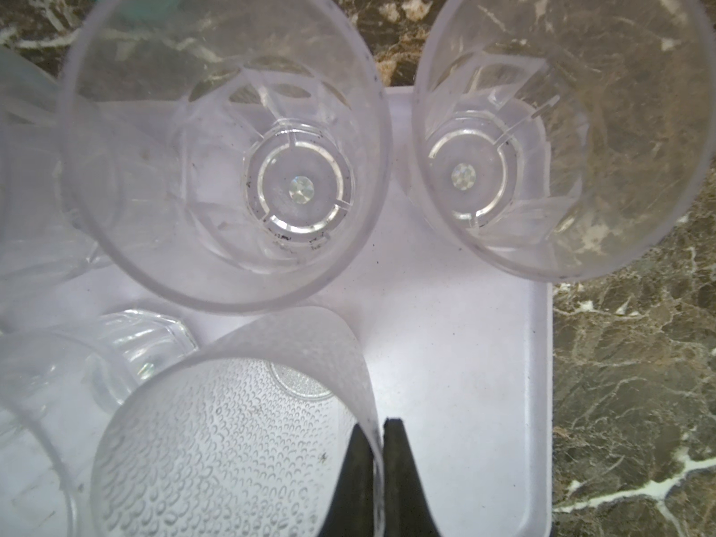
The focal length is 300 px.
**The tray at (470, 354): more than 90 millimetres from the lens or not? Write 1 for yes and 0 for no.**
1

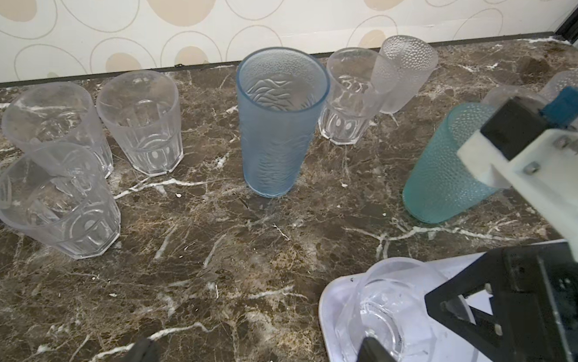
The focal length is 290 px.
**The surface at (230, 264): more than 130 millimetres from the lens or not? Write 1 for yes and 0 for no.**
1

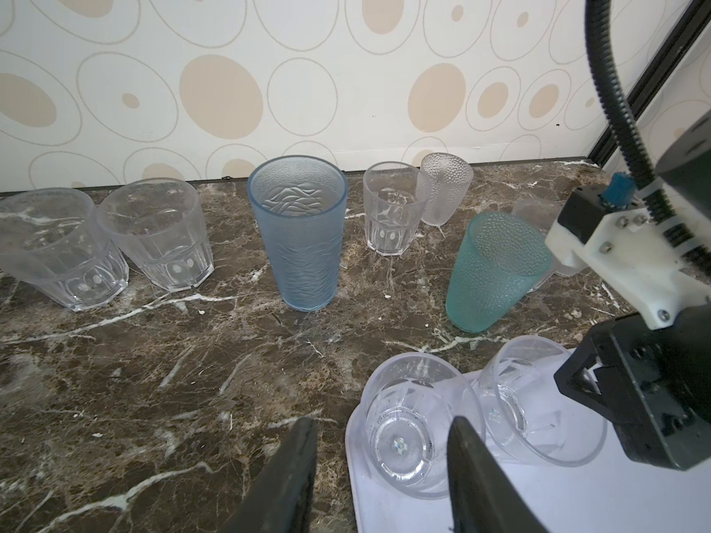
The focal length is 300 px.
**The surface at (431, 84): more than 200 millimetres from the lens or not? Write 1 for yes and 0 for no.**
1

